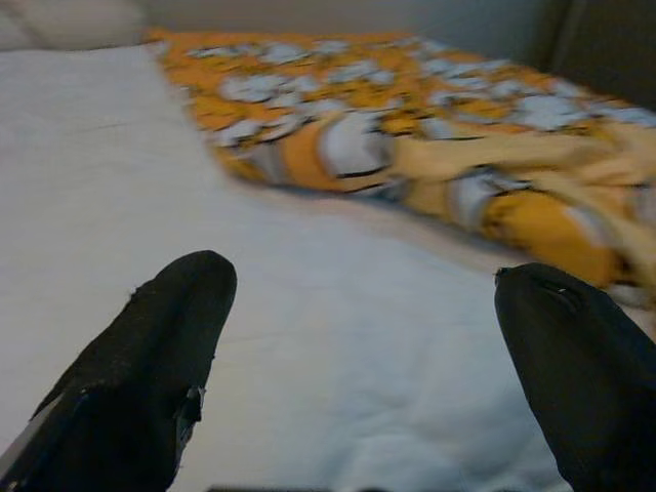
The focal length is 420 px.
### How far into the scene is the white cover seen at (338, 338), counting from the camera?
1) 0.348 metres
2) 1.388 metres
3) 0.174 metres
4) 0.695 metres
1)

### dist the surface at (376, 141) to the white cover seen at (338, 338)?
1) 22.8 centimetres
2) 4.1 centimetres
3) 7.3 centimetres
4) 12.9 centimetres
1)

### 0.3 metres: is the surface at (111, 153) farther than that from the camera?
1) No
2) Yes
2)

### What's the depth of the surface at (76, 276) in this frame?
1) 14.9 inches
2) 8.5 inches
1)

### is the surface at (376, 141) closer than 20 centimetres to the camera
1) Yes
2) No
2)

